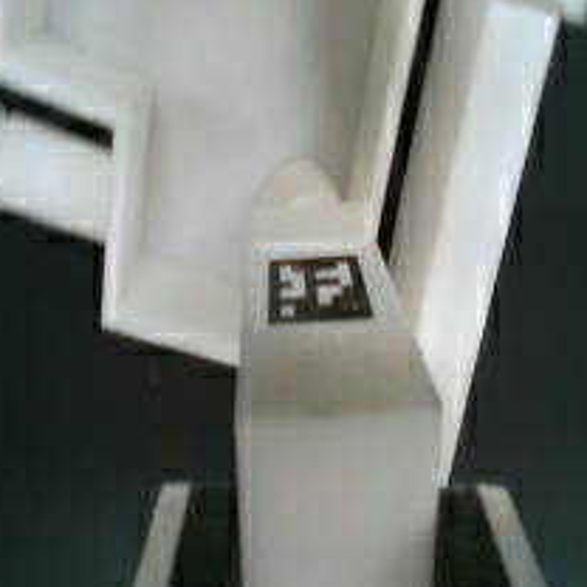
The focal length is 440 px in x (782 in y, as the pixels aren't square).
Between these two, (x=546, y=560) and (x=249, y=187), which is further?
(x=546, y=560)

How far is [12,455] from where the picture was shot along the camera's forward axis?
0.532 ft

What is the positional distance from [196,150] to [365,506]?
0.100m

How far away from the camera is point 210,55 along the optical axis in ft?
0.457

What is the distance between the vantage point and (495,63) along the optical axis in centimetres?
12.1

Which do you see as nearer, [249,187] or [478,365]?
[249,187]

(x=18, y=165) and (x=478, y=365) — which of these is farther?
(x=478, y=365)

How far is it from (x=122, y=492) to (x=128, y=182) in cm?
7.7

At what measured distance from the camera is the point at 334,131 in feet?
0.484

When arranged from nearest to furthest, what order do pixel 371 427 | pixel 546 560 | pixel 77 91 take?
pixel 371 427, pixel 77 91, pixel 546 560

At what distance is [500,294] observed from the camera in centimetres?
16.7

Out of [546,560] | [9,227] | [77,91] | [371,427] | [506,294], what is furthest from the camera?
[546,560]

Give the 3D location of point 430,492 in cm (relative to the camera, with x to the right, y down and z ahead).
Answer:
(2.0, 1.7, 6.6)

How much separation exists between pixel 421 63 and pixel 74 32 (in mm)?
108

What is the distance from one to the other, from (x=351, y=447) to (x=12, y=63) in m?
0.107

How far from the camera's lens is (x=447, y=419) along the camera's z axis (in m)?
0.140

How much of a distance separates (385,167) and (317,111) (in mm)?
30

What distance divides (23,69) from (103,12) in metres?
0.026

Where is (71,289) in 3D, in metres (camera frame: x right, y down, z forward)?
(-0.074, -0.001, 0.151)

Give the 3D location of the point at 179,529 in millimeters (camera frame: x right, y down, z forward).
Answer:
(-19, 22, 76)

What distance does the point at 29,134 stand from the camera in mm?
128

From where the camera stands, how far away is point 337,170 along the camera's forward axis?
150 mm

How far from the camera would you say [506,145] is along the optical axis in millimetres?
124
